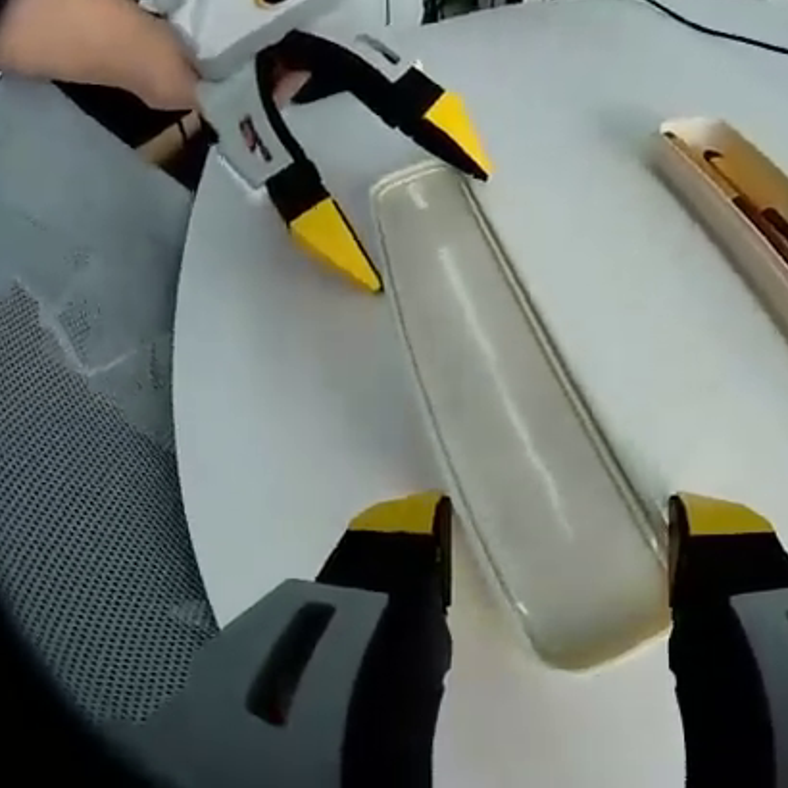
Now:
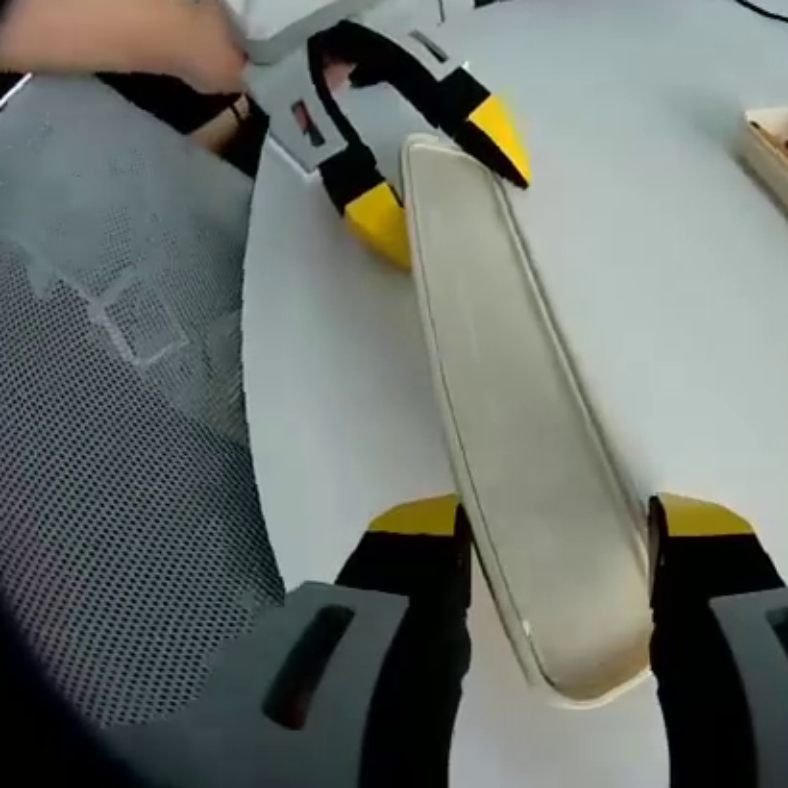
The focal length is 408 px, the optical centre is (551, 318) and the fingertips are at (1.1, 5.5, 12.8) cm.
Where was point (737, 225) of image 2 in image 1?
[646, 234]
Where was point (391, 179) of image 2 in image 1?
[335, 195]
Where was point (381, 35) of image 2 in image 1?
[330, 41]
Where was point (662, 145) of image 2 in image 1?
[575, 157]
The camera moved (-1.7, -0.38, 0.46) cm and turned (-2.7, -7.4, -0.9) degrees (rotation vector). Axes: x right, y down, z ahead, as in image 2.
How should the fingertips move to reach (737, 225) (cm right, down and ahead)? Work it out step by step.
In image 1: (646, 234)
Lens distortion: too large to triangulate
Depth by eye ~ 17.5 cm
Right of the camera ~ 8.8 cm
Down from the camera ~ -4.4 cm
From the fingertips = (right, down, depth) - fingertips = (8.8, -4.4, 17.5) - (1.1, 5.5, 12.8) = (7.7, -9.9, 4.7) cm
If I closed now, would that point be between the fingertips? no
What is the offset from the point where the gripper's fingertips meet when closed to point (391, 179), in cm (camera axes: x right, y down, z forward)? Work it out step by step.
In image 1: (335, 195)
Lens distortion: too large to triangulate
Depth by eye ~ 22.7 cm
Right of the camera ~ -9.9 cm
Down from the camera ~ -8.6 cm
From the fingertips = (right, down, depth) - fingertips = (-9.9, -8.6, 22.7) - (1.1, 5.5, 12.8) = (-11.0, -14.1, 9.9) cm
If I closed now, would that point be between the fingertips? no
